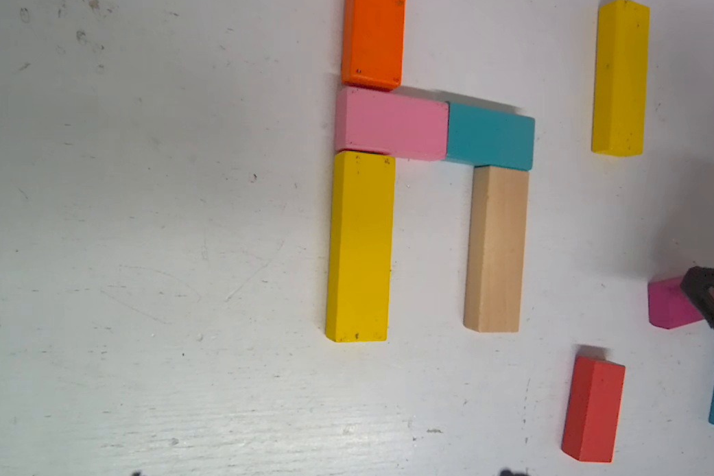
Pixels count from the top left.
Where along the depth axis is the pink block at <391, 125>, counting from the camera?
232 mm

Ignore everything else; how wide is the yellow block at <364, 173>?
31 mm

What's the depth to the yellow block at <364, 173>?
229 mm

